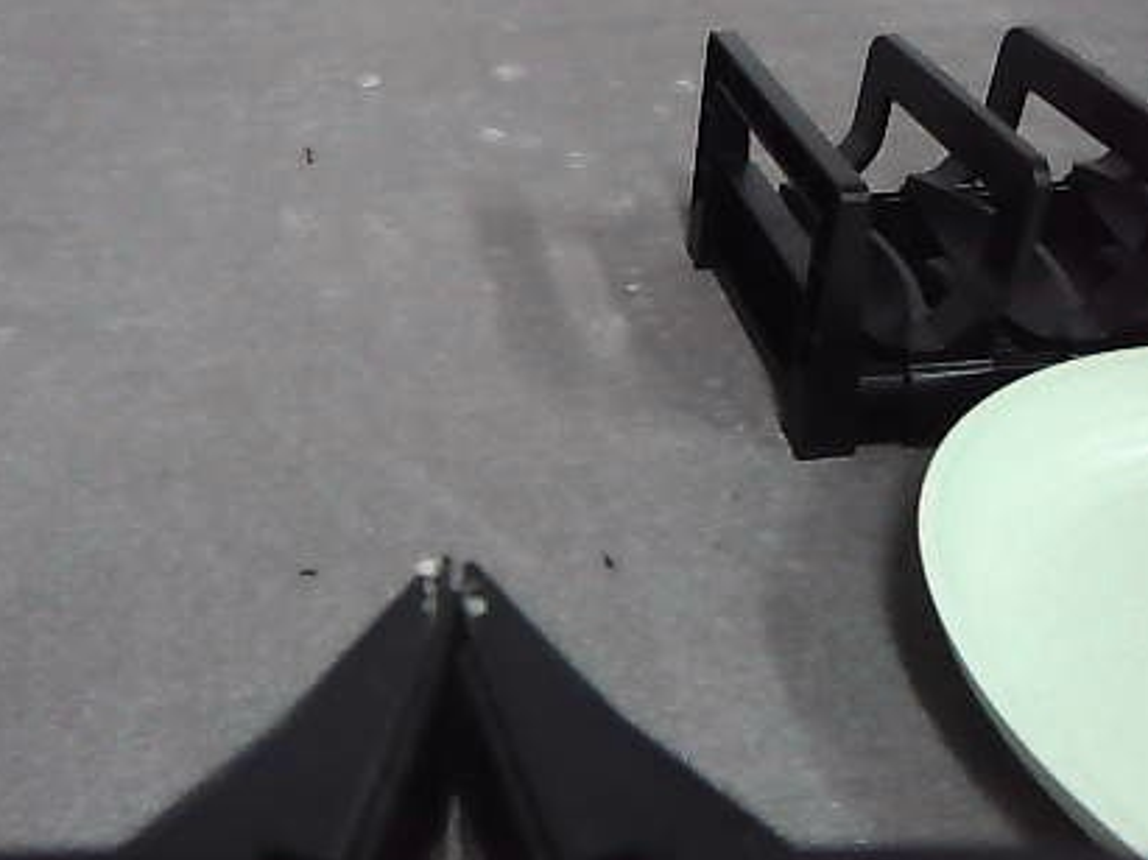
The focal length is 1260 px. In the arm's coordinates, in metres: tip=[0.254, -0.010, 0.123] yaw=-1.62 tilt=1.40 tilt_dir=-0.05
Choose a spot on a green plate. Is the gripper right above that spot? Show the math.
Green plate: at (1121, 515)
Spot straight below the gripper: below the picture
Gap right in the picture ≈ 0.167 m
Gap up in the picture ≈ 0.153 m
Picture right, in the arm's axes = (cos(yaw), sin(yaw)) = (cos(-1.62), sin(-1.62)) = (-0.049, -0.999)
Picture up, in the arm's axes = (-sin(yaw), cos(yaw)) = (0.999, -0.049)
Move = gap right · picture right + gap up · picture up = 0.167 · (-0.049, -0.999) + 0.153 · (0.999, -0.049) = (0.145, -0.174) m
Target = tip + move = (0.254, -0.010) + (0.145, -0.174) = (0.399, -0.184) m
Distance to move = √(0.145² + (-0.174)²) = 0.226 m
Lined up (within 0.02 m)? 0.226 ≥ 0.02, so no
